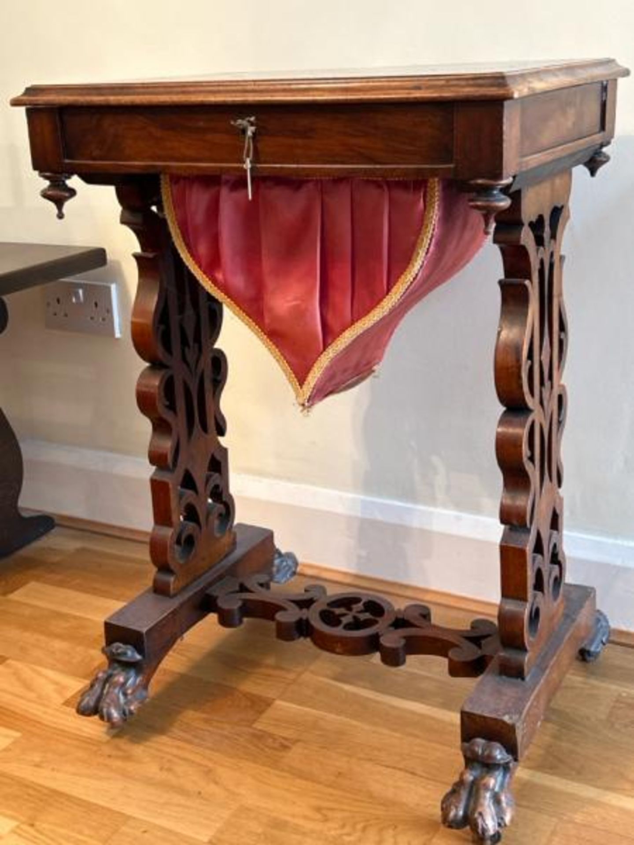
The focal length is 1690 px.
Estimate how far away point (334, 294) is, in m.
1.64
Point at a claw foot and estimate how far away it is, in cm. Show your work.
Pixel: (116, 687)
Edge pixels: (101, 720), (134, 648)
Apparent size = sqrt((134 - 101)^2 + (720 - 648)^2) = 79 px
Actual size: about 8.5 cm
Distance from the camera = focal length * actual size / apparent size = 1690 * 8.5 / 79 = 181.8 cm
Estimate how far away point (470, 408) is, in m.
2.02
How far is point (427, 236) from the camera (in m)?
1.58
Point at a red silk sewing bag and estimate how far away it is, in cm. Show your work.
Pixel: (322, 262)
Edge pixels: (180, 252), (462, 267)
Apparent size = sqrt((462 - 180)^2 + (267 - 252)^2) = 282 px
Actual size: about 27.5 cm
Distance from the camera = focal length * actual size / apparent size = 1690 * 27.5 / 282 = 164.8 cm
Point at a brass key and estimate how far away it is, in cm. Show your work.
Pixel: (248, 147)
Edge pixels: (245, 117), (250, 199)
Apparent size = sqrt((250 - 245)^2 + (199 - 117)^2) = 82 px
Actual size: about 7.6 cm
Distance from the camera = focal length * actual size / apparent size = 1690 * 7.6 / 82 = 156.6 cm
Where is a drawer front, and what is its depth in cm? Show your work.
Pixel: (272, 137)
Edge pixels: (63, 137), (451, 137)
Apparent size = 451 - 63 = 388 px
Actual size: about 36.2 cm
Distance from the camera = focal length * actual size / apparent size = 1690 * 36.2 / 388 = 157.7 cm
